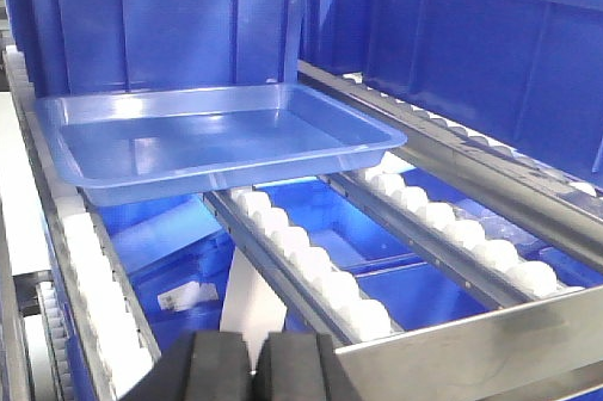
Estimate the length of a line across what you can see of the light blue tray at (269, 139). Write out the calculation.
Physical size ≈ 33.4 cm
Opposite edges: (53, 153), (399, 131)
Size in pixels = √((399 − 53)² + (153 − 131)²) = 347 px
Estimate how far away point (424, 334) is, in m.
0.32
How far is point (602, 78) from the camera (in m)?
0.55
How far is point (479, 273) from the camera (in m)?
0.45
